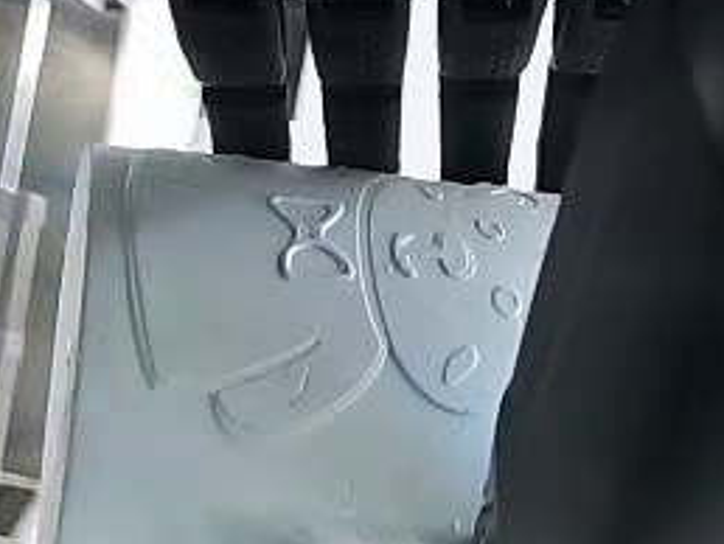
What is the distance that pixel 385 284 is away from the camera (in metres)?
0.116

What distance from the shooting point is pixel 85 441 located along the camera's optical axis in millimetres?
104

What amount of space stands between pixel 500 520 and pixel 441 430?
40mm

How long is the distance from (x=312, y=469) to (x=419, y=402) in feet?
0.054

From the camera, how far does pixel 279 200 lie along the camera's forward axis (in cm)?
11.5

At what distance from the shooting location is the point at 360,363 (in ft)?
0.368

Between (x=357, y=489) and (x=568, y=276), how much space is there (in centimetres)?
5.7

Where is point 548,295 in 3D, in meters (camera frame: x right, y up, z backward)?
(0.014, -0.002, -0.063)

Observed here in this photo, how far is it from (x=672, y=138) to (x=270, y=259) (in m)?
0.072

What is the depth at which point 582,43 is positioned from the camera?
0.111 m

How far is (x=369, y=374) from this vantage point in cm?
11.2

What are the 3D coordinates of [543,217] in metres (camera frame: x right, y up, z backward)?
(0.028, 0.009, -0.125)

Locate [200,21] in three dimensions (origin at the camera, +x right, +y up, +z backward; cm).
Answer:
(-2.2, 3.5, -11.7)

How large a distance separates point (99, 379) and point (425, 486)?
1.68 inches

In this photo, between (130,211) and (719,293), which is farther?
(130,211)

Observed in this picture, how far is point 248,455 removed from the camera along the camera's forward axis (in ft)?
0.351

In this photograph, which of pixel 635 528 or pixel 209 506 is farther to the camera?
pixel 209 506

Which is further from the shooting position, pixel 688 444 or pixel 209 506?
pixel 209 506

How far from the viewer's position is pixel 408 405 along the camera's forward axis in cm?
11.2

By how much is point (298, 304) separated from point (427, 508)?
0.031 metres

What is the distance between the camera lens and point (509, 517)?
0.071m
